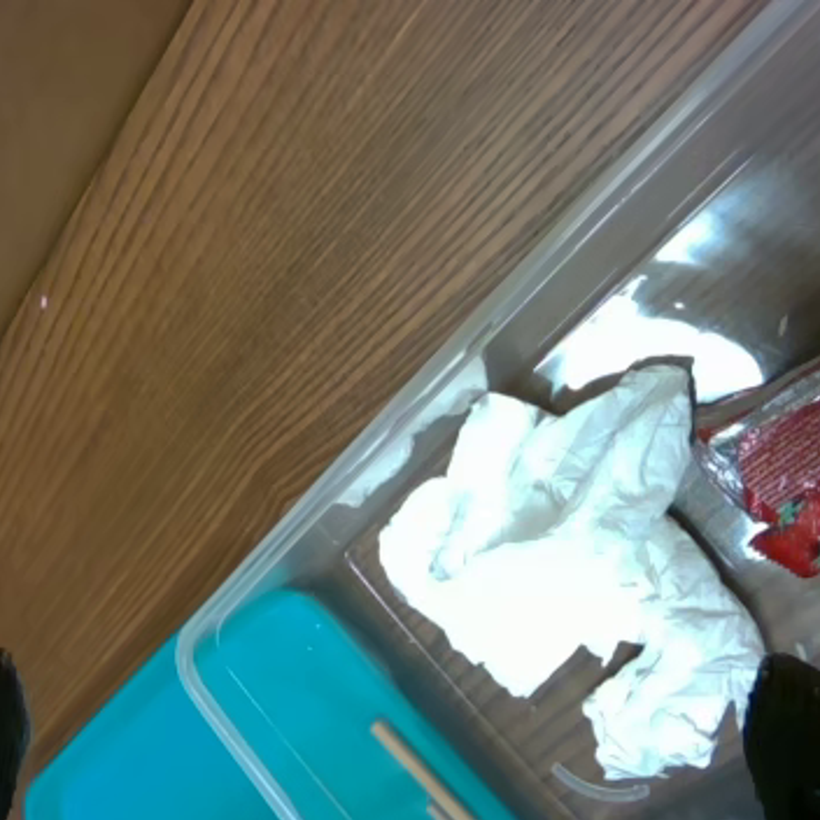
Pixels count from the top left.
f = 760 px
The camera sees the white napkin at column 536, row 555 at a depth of 10.2 inches.
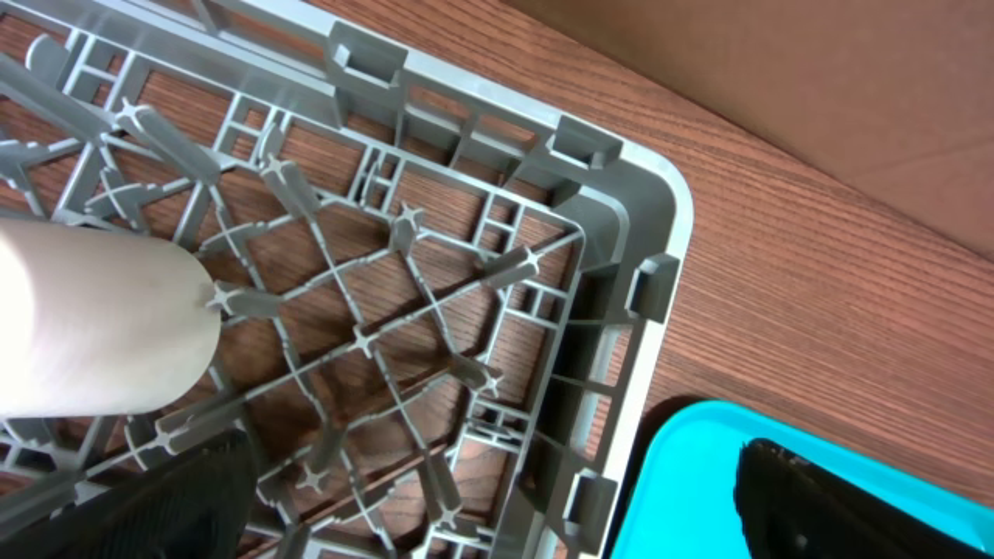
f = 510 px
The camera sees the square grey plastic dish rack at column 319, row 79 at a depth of 8.8 inches.
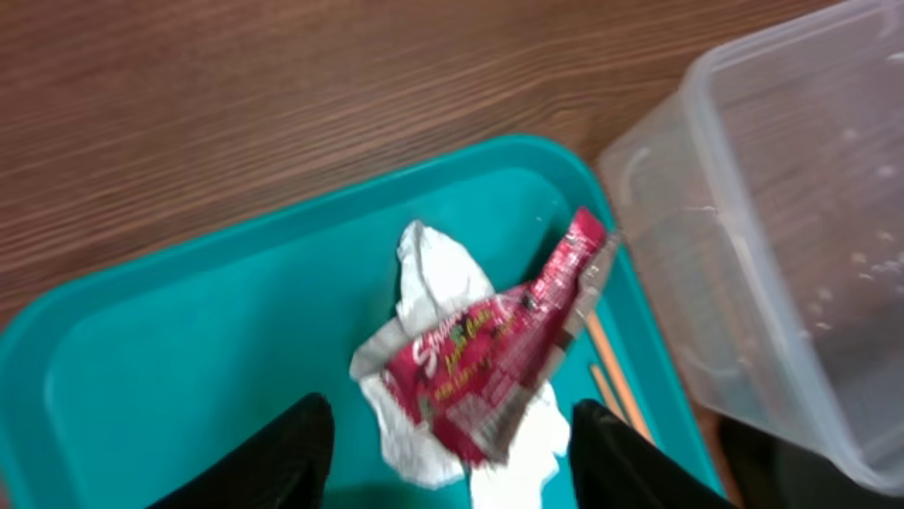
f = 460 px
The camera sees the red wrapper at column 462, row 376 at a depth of 8.1 inches.
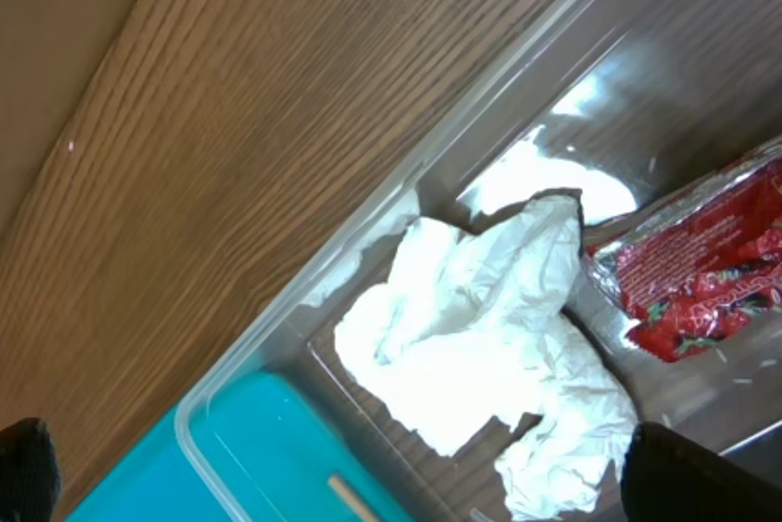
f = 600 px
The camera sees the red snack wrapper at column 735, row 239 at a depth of 8.3 inches.
